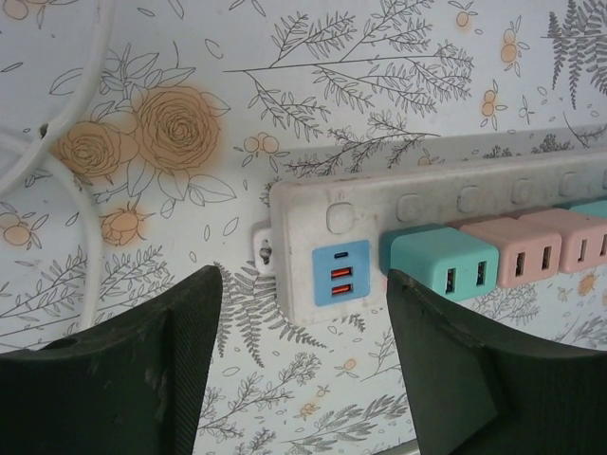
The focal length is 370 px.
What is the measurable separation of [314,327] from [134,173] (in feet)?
0.47

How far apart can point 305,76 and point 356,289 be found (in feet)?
0.40

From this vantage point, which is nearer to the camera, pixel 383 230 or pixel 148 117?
pixel 148 117

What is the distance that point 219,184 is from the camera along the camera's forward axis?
0.655 feet

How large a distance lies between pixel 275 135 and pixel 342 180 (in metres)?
0.05

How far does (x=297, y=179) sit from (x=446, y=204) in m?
0.09

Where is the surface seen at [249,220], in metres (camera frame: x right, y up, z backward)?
(-0.028, 0.004, -0.210)

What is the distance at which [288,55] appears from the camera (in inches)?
7.68

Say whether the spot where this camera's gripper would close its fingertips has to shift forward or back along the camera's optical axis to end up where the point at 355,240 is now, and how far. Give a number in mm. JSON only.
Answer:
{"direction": "forward", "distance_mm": 51}

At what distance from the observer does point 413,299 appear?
4.32 inches

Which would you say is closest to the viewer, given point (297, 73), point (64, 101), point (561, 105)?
point (64, 101)

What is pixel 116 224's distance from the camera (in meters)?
0.19

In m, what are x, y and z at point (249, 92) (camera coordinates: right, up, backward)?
(-0.026, 0.071, -0.193)

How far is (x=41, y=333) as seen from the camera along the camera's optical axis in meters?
0.19

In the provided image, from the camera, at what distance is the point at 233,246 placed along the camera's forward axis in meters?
0.21

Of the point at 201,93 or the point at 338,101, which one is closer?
the point at 201,93

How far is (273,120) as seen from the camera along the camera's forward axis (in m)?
0.20

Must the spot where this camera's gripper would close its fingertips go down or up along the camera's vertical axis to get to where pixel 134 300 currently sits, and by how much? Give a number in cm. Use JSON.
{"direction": "down", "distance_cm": 2.1}

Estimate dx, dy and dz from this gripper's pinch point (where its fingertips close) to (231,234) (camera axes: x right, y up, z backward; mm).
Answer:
(-39, 15, -59)

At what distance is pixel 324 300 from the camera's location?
0.667 feet

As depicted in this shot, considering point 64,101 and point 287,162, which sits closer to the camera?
point 64,101

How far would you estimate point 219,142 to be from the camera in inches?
7.65

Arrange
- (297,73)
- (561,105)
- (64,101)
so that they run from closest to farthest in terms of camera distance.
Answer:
1. (64,101)
2. (297,73)
3. (561,105)

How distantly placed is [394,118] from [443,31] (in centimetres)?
6.0

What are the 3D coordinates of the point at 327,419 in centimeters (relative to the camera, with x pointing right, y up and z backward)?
(2.0, -13.8, -26.6)

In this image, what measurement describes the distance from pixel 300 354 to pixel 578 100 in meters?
0.27

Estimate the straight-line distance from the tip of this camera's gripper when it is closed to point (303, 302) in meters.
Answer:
0.06
